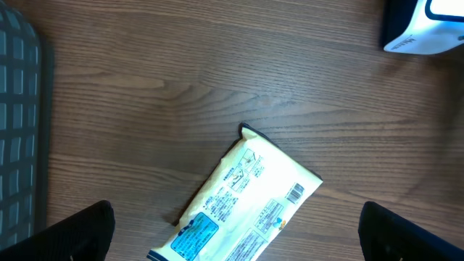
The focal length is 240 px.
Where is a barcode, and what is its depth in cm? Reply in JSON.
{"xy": [295, 194], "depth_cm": 30.8}
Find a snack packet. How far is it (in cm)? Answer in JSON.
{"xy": [258, 187], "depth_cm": 31.8}
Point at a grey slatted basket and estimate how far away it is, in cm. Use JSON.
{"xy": [26, 51], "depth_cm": 25.4}
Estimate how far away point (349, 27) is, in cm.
33.8
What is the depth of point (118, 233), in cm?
34.2
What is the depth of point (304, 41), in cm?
33.6
